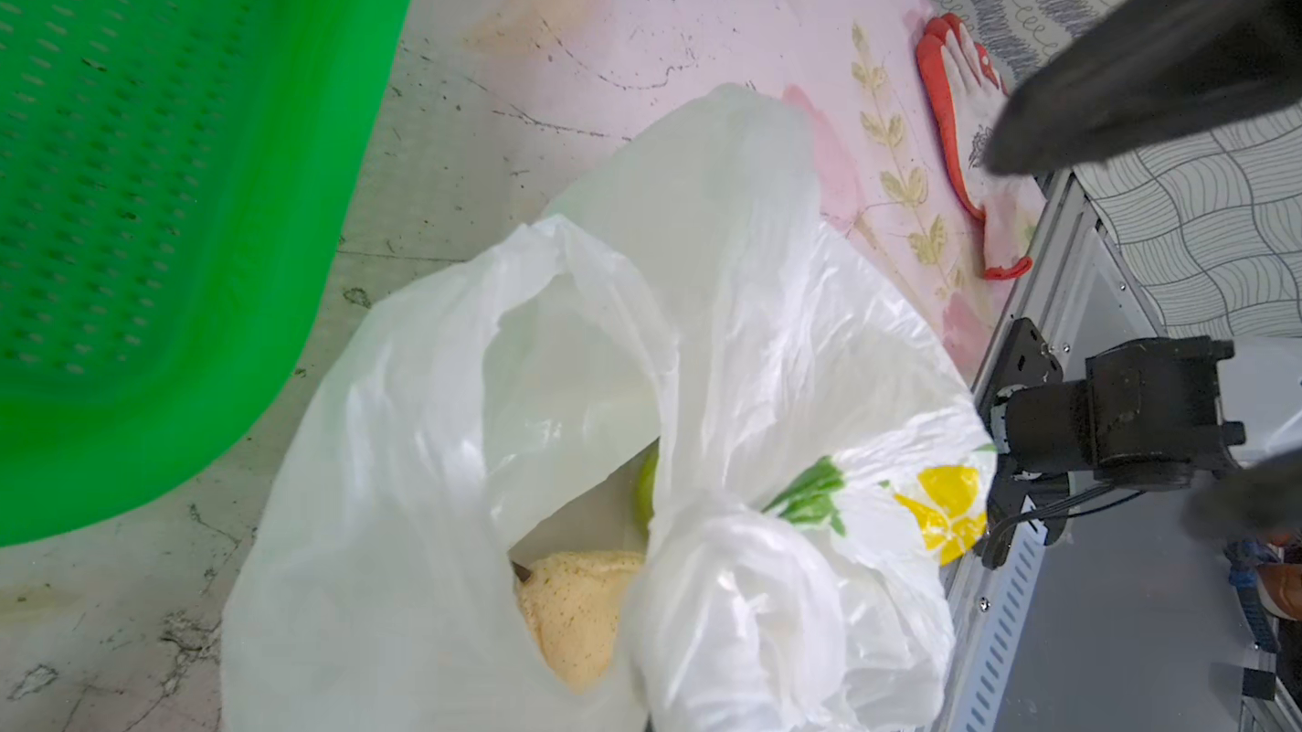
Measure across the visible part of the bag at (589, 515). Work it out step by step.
Actual size ≈ 13.0 cm
Edge pixels: (264, 515), (915, 515)
Size in the image = 915 − 264 = 651 px
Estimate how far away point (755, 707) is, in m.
0.08
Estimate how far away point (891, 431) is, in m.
0.14
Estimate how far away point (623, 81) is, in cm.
34.9
